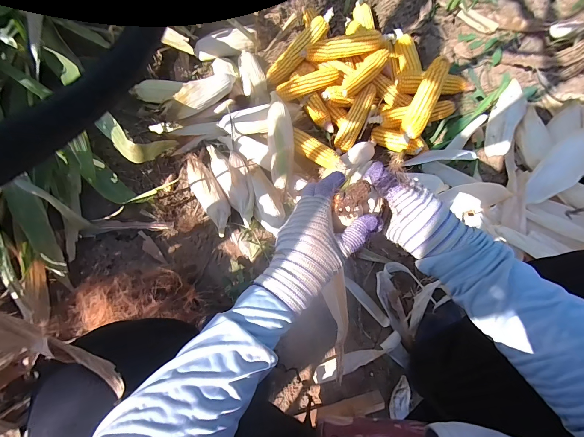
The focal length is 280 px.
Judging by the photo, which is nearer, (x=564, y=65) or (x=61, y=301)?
(x=61, y=301)

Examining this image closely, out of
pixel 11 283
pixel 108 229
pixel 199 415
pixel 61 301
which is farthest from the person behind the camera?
pixel 108 229

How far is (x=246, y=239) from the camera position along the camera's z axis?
0.707 meters

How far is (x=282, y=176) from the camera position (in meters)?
0.667

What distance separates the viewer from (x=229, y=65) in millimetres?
792

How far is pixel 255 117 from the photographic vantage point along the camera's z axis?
70.9 centimetres

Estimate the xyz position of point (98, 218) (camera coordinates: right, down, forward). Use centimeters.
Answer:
(-46.4, 0.1, 67.5)

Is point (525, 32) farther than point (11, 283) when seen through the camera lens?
Yes

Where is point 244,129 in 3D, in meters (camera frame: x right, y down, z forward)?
(-0.122, -0.228, 0.721)

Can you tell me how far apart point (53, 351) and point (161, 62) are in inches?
30.90

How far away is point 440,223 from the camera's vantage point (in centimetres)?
28.8

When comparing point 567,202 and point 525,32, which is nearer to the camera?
point 567,202

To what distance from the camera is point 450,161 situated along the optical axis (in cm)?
68.8

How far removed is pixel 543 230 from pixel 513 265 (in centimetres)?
40.8

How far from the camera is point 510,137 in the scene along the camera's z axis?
0.621m

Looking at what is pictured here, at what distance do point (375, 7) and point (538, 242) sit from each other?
2.604ft

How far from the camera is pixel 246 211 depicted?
686 millimetres

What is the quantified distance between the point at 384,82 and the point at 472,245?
23.65 inches

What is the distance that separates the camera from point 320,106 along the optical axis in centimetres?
71.3

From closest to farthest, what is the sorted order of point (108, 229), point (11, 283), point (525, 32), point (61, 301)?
point (11, 283) → point (61, 301) → point (108, 229) → point (525, 32)

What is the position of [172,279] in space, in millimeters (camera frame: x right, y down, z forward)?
(-252, 129, 593)

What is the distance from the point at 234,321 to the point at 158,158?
2.088ft

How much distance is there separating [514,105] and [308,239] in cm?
65.1
